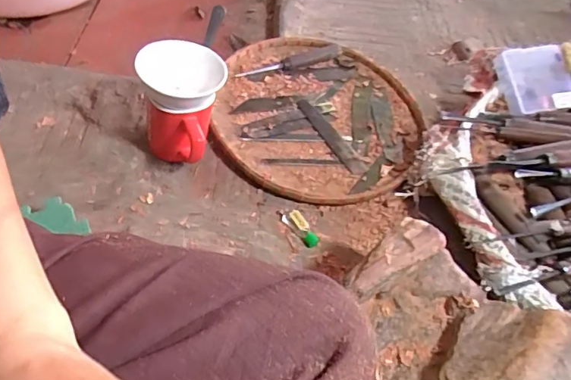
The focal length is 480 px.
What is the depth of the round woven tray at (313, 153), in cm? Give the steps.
Edges: (209, 127), (425, 126)
Real span: about 29.2 cm
Apparent span = sqrt((425 - 209)^2 + (127 - 126)^2) = 216 px
Depth = focal length * real span / apparent span = 480 * 29.2 / 216 = 64.9 cm
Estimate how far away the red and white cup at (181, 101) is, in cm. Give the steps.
Edges: (180, 40), (180, 162)
Real span: about 14.3 cm
Apparent span = 162 - 40 = 122 px
Depth = focal length * real span / apparent span = 480 * 14.3 / 122 = 56.3 cm
